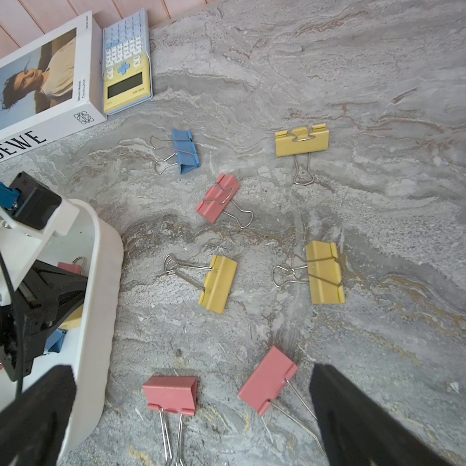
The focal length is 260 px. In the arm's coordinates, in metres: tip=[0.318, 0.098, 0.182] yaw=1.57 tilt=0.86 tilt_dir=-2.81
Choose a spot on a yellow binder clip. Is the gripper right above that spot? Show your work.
Yellow binder clip: pixel (218, 280)
Going straight down, the gripper lands at: (259, 347)
Error right in the image: about -0.032 m
Error up in the image: about 0.057 m
Image right, in the arm's axes = (cos(yaw), sin(yaw)) = (cos(1.57), sin(1.57)) = (0.001, 1.000)
Image up, in the arm's axes = (-sin(yaw), cos(yaw)) = (-1.000, 0.001)
Move = error right * image right + error up * image up = -0.032 * (0.001, 1.000) + 0.057 * (-1.000, 0.001) = (-0.057, -0.032) m
Target = tip + move = (0.318, 0.098) + (-0.057, -0.032) = (0.261, 0.066) m
Distance to move = sqrt((-0.057)^2 + (-0.032)^2) = 0.065 m
Lined up (within 0.02 m)? 0.065 >= 0.02, so no
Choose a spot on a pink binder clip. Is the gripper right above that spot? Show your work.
Pink binder clip: pixel (221, 193)
Going straight down, the gripper lands at: (259, 347)
Error right in the image: about -0.027 m
Error up in the image: about 0.143 m
Image right, in the arm's axes = (cos(yaw), sin(yaw)) = (cos(1.57), sin(1.57)) = (0.001, 1.000)
Image up, in the arm's axes = (-sin(yaw), cos(yaw)) = (-1.000, 0.001)
Move = error right * image right + error up * image up = -0.027 * (0.001, 1.000) + 0.143 * (-1.000, 0.001) = (-0.143, -0.027) m
Target = tip + move = (0.318, 0.098) + (-0.143, -0.027) = (0.175, 0.071) m
Distance to move = sqrt((-0.143)^2 + (-0.027)^2) = 0.146 m
Lined up (within 0.02 m)? 0.146 >= 0.02, so no
